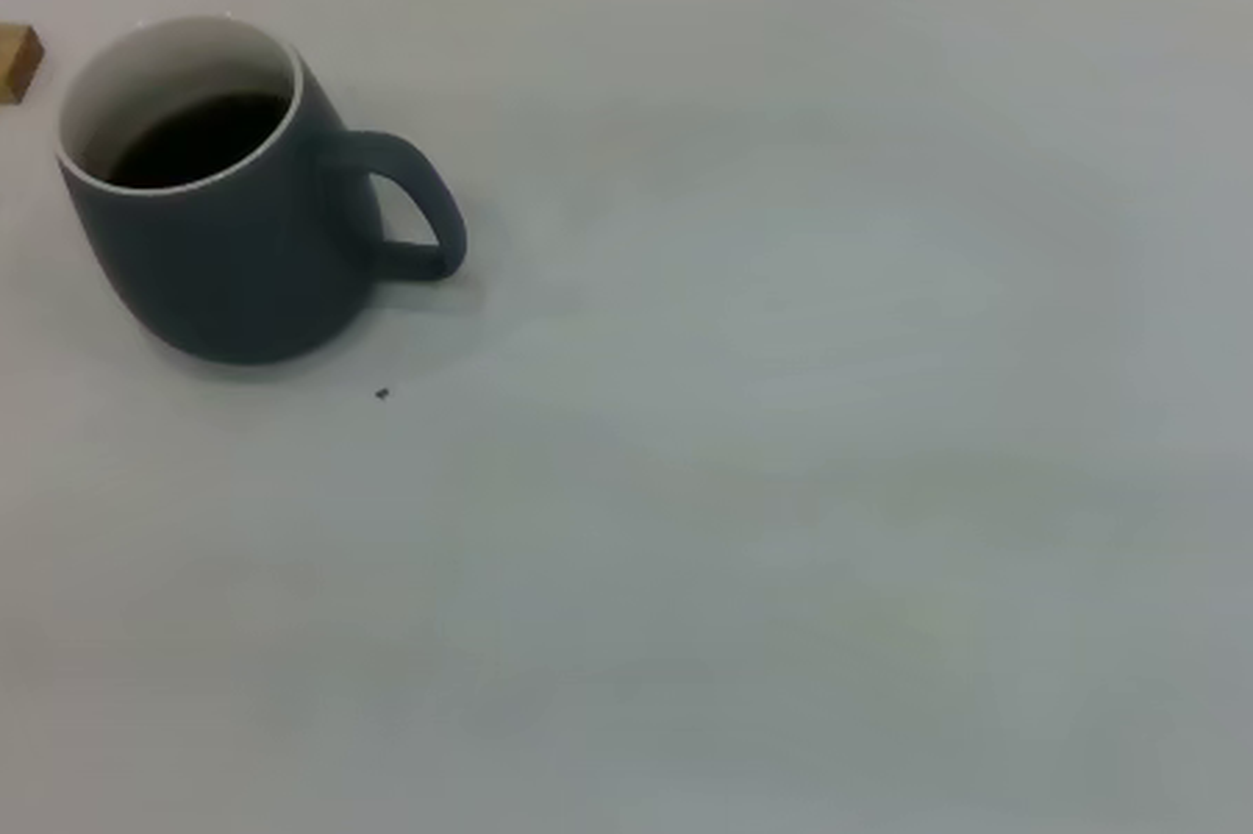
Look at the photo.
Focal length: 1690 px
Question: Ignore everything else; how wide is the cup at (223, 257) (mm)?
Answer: My estimate is 95 mm.

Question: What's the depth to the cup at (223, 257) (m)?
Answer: Close to 0.56 m.

